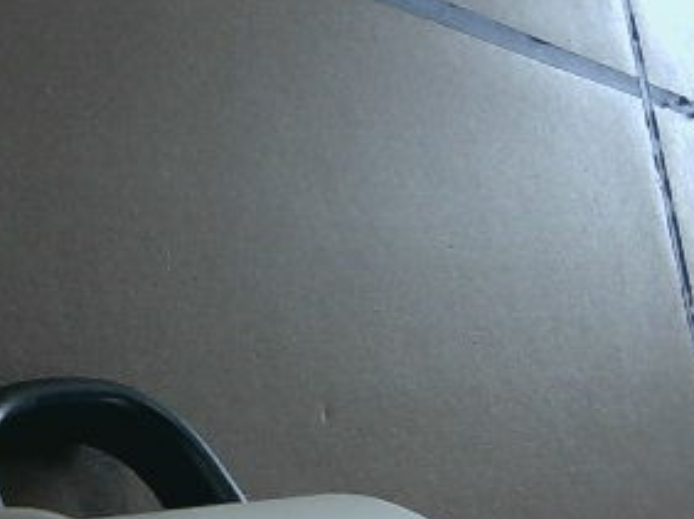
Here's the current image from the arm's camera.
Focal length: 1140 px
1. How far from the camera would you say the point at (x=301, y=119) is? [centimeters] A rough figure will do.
32 cm.
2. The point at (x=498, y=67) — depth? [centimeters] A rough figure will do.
42 cm.
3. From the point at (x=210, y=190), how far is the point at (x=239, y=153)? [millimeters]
17 mm.
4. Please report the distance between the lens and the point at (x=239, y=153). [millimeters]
300 mm.
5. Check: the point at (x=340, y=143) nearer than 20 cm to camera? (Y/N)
N.
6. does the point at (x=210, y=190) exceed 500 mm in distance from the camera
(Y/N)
N.
